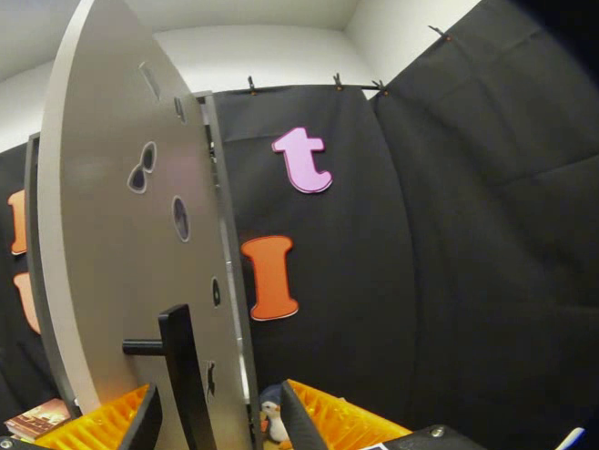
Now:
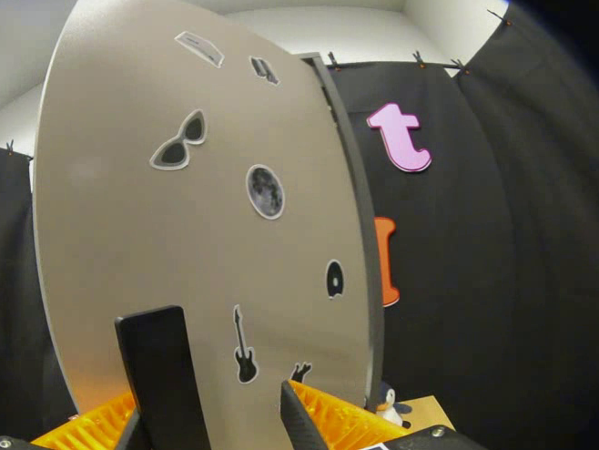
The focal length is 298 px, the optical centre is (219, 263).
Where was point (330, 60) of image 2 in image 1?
[248, 85]
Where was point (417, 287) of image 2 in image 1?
[314, 298]
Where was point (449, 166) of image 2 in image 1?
[349, 186]
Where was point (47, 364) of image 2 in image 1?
out of view
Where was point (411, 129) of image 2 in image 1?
[314, 152]
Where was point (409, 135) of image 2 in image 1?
[312, 158]
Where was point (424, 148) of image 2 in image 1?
[326, 170]
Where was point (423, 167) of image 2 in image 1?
[323, 188]
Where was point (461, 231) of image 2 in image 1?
[358, 246]
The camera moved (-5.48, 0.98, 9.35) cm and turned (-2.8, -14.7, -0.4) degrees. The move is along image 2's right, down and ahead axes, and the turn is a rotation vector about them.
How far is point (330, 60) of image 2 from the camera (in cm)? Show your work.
Match in image 1: (248, 85)
Lens distortion: too large to triangulate
Depth by eye ≈ 84.2 cm
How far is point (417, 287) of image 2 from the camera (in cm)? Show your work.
Match in image 1: (314, 298)
Lens distortion: too large to triangulate
Depth by eye ≈ 78.8 cm
